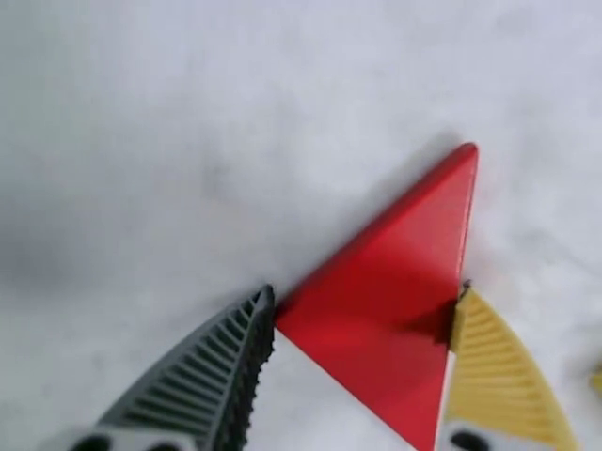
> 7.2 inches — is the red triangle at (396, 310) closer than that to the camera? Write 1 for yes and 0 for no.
1
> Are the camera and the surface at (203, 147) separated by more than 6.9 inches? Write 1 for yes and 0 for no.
0
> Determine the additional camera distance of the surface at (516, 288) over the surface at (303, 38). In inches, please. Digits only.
0.8
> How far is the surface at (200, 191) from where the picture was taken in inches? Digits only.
4.4
